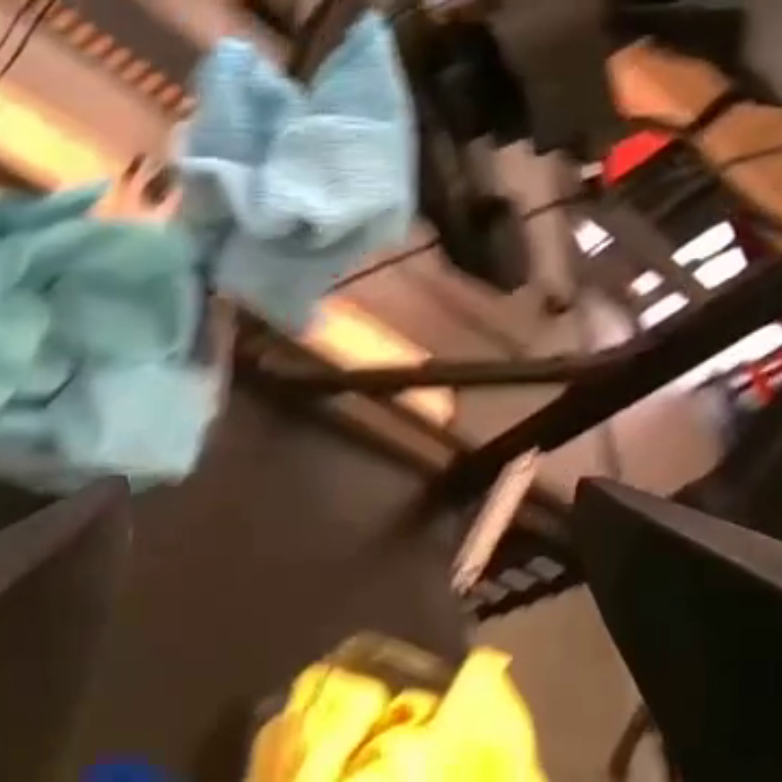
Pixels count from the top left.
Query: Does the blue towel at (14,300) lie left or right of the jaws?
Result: left
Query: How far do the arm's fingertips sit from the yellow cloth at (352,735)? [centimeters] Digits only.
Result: 37.8
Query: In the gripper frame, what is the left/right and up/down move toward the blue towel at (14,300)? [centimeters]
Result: left: 17.0 / down: 2.9
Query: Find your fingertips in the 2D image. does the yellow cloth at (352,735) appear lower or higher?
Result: lower
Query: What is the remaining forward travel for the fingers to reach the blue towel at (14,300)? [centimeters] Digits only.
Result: 29.7
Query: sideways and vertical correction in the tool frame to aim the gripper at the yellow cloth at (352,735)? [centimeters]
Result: right: 2.6 / down: 29.0
